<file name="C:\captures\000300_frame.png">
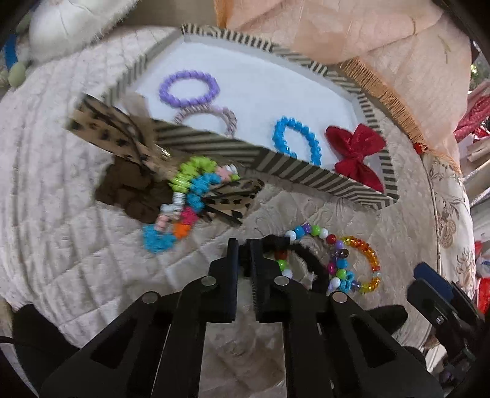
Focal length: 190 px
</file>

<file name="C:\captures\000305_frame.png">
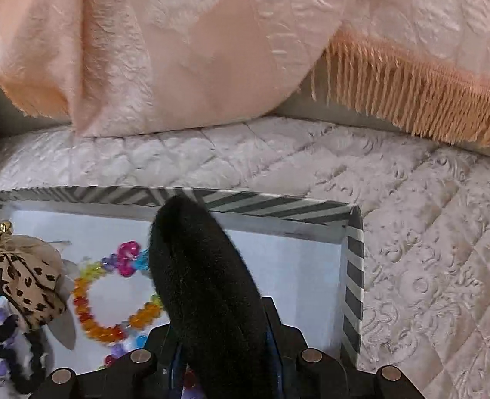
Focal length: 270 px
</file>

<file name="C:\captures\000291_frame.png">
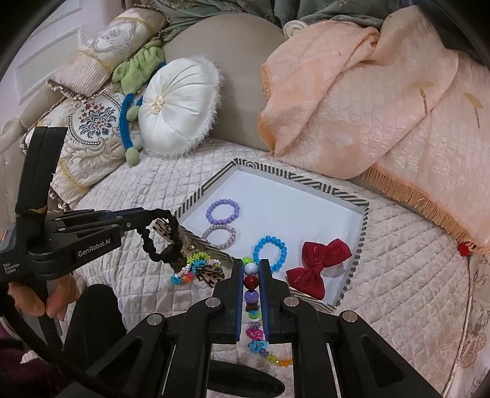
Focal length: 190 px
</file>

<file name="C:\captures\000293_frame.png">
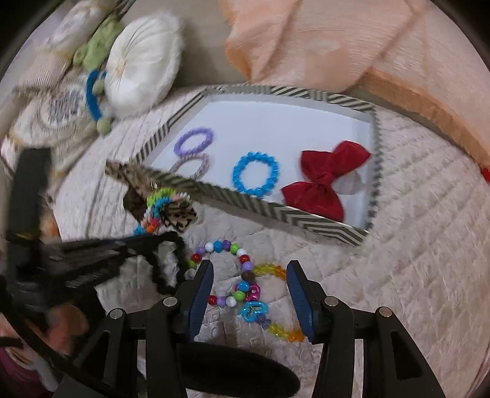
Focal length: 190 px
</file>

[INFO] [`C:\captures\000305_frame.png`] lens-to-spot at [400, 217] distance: 6 in
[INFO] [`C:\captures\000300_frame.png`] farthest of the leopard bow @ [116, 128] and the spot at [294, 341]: the leopard bow @ [116, 128]
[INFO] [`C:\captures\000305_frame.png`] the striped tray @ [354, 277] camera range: 4 in
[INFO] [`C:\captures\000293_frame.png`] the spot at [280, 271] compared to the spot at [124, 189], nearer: the spot at [280, 271]
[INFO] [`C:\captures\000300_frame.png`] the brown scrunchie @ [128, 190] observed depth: 4 in
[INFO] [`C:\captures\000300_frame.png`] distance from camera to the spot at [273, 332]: 5 in
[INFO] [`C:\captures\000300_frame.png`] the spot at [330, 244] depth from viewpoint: 6 in
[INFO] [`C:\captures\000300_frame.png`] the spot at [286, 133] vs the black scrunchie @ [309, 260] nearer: the black scrunchie @ [309, 260]
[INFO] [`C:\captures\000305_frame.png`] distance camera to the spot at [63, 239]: 7 in
